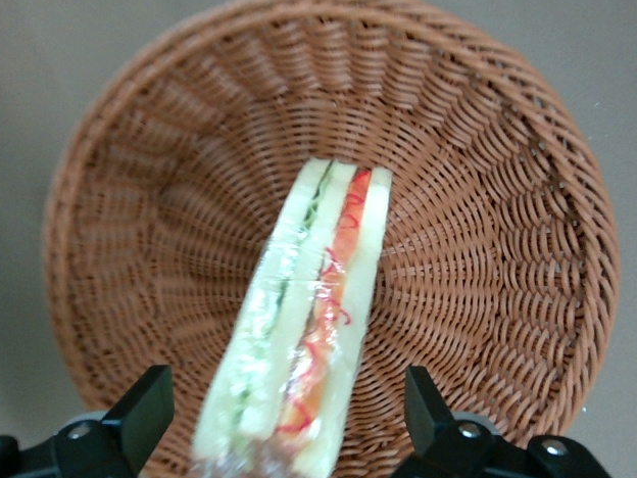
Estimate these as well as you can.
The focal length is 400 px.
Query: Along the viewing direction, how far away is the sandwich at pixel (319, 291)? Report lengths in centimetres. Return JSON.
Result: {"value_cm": 16.7}
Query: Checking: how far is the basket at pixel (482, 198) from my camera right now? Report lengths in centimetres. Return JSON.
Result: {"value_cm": 22.7}
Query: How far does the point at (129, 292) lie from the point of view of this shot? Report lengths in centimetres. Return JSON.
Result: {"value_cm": 24.2}
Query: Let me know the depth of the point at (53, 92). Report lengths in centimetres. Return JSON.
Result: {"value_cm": 24.6}
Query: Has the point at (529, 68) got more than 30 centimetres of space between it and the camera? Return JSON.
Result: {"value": false}
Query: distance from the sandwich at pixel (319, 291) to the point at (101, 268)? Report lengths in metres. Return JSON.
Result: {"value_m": 0.138}
